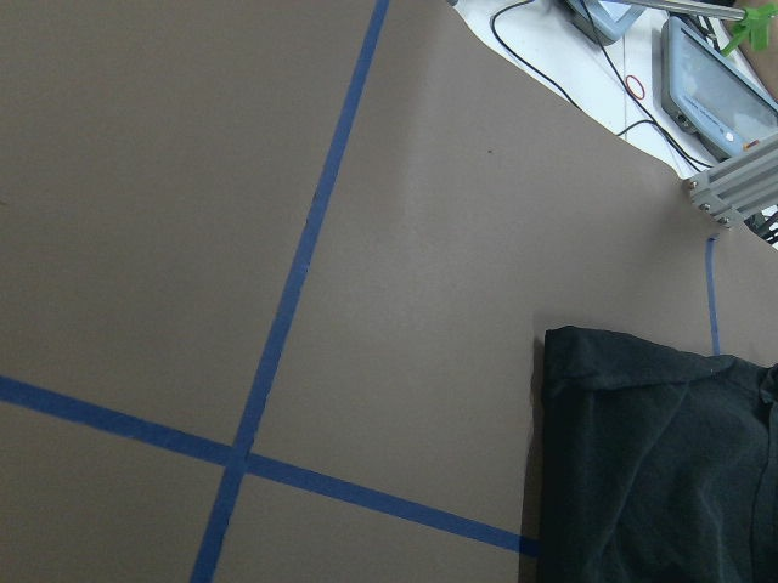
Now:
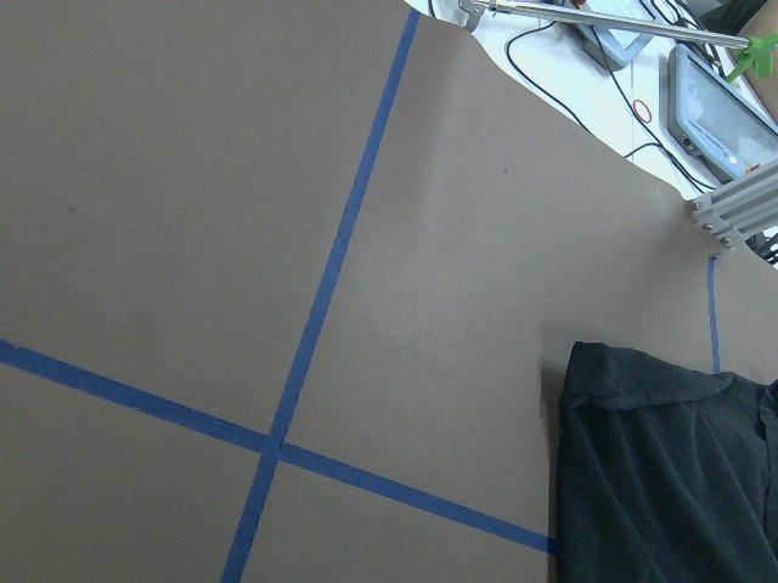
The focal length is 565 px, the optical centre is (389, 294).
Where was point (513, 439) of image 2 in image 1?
[502, 438]
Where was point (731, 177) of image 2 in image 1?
[728, 155]
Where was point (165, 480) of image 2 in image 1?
[116, 500]
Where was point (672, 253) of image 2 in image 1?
[668, 234]
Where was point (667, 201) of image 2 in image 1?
[663, 180]
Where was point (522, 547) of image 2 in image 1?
[512, 553]
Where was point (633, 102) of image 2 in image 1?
[626, 78]
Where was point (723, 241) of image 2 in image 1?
[722, 221]
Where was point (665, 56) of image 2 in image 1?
[658, 29]
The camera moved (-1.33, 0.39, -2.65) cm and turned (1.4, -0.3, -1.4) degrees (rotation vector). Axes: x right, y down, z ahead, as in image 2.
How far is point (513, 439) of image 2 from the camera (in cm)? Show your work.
Same point in image 1: (502, 438)
Lens distortion: small
Corrected for the turn = (502, 438) rotated by (-1.4, 0.3, 1.4) degrees = (502, 456)
Shift in y = 456 - 439 = 17 px
Pixels from centre = 456 - 294 = 162 px
Depth = (focal length * move down - pixels from centre * move ahead) / shift = (565 * 0.39 - 162 * (-2.65)) / 17 = (220.35 - (-429.3)) / 17 = 649.65 / 17 = 38.2 cm
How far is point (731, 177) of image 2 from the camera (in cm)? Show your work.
Same point in image 1: (728, 155)
Lens distortion: small
Corrected for the turn = (728, 155) rotated by (-1.4, 0.3, 1.4) degrees = (733, 177)
Shift in x = 733 - 731 = 2 px, too small to triangulate
Estimated depth ≈ 91.1 cm
